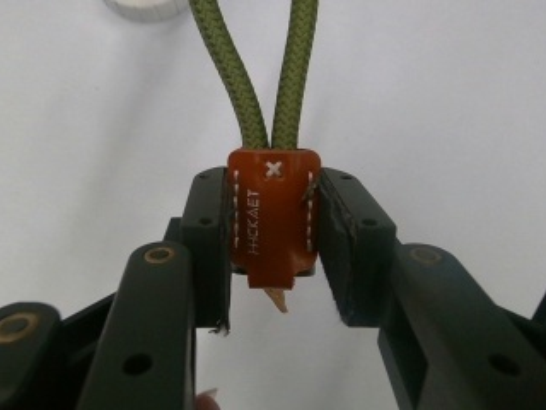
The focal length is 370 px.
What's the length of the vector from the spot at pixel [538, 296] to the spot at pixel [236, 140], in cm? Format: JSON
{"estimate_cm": 19.6}
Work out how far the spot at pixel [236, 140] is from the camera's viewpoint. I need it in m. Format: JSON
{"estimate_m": 0.201}
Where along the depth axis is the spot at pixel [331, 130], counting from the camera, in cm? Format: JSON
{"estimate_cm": 20.6}
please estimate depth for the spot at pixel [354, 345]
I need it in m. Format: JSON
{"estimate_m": 0.213}
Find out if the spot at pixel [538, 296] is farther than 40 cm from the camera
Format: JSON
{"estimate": false}
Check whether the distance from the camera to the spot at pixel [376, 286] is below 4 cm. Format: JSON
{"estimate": false}
